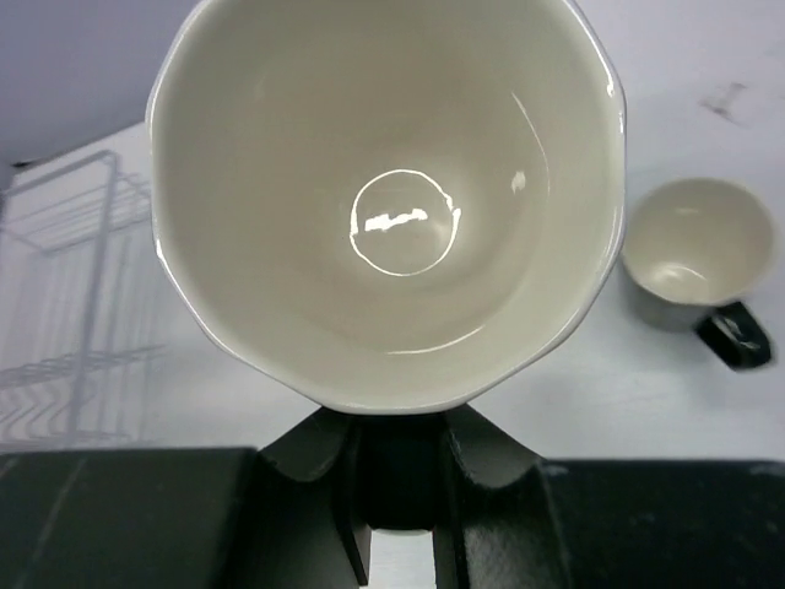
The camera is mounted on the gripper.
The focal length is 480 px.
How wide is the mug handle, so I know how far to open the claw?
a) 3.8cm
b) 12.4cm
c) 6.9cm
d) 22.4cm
a)
